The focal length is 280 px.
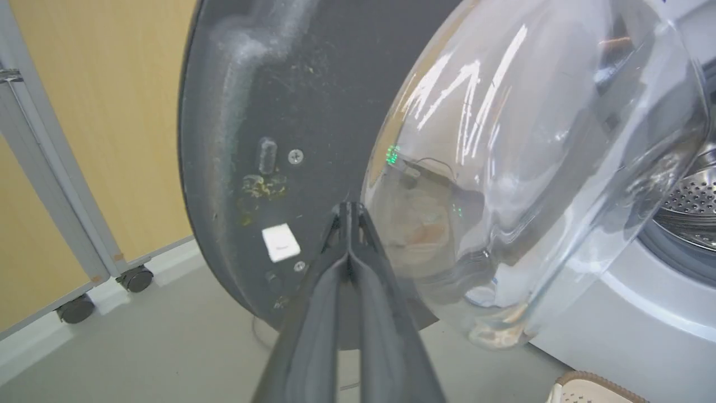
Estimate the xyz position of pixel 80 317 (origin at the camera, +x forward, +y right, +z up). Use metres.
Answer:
(0.601, -0.631, -0.287)

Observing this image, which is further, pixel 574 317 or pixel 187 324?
pixel 187 324

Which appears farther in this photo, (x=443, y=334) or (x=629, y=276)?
(x=443, y=334)

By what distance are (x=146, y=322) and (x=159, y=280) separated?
11.9 centimetres

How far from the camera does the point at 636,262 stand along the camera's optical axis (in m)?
0.40

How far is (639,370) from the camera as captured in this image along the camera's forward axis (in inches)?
17.11

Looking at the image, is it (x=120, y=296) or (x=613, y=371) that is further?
(x=120, y=296)

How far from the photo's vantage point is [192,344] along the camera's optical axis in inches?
22.54

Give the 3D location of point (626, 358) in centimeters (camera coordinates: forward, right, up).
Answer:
(44.3, 47.9, -28.8)

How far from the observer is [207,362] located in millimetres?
542

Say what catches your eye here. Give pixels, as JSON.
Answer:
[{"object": "wheeled partition", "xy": [50, 168]}, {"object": "door", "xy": [268, 84]}]

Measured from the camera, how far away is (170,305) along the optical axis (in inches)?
25.68

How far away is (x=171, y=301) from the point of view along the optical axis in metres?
0.66

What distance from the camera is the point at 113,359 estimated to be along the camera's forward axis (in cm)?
54.1

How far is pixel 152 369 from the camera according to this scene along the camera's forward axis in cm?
52.5

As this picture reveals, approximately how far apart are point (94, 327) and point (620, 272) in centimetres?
104.6

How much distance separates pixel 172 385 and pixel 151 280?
0.30 m

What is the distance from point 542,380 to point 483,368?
11.6 centimetres
